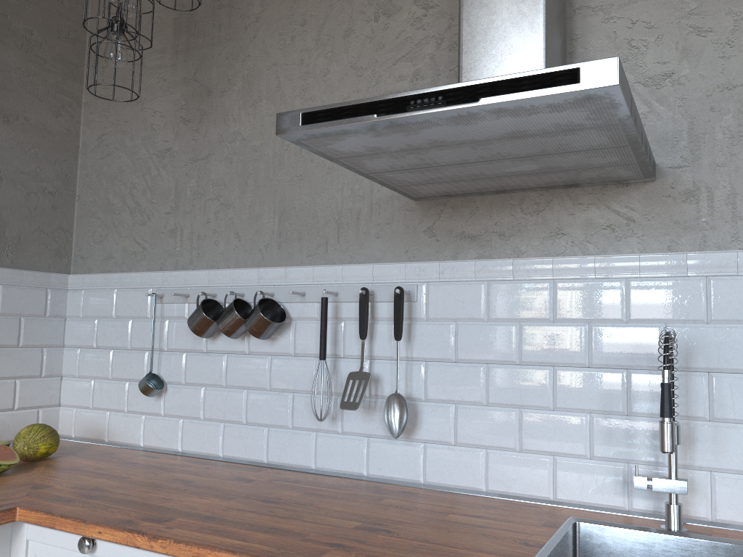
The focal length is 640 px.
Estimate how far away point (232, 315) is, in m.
2.124
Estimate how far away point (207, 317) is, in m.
2.181
